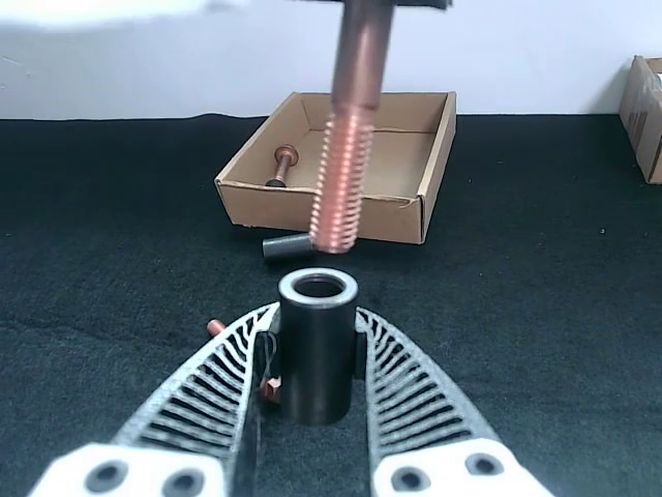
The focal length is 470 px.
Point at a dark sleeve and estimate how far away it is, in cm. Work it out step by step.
Position in the image: (317, 362)
Endpoints: (318, 268), (318, 425)
Apparent size = 425 - 268 = 157 px
Actual size ≈ 4.1 cm
Depth = focal length × actual size / apparent size = 470 × 4.1 / 157 = 12.3 cm
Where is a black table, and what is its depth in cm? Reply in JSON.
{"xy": [537, 311], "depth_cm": 26.6}
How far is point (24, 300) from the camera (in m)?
0.338
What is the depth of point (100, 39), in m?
0.506
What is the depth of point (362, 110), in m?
0.094
